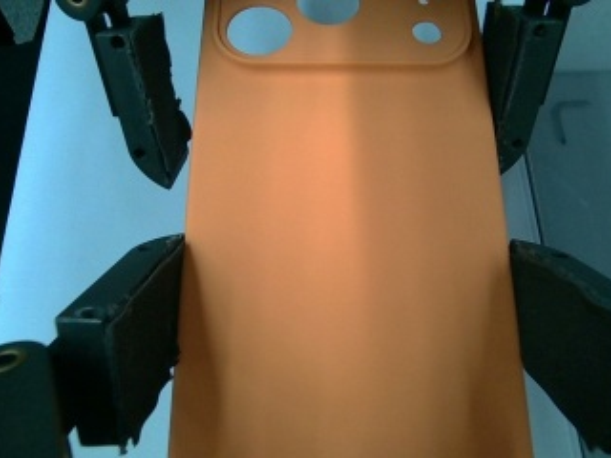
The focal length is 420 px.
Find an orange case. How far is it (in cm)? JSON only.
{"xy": [350, 357], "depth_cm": 7.7}
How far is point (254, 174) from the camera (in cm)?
8.6
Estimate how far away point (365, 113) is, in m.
0.090
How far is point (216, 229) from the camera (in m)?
0.083
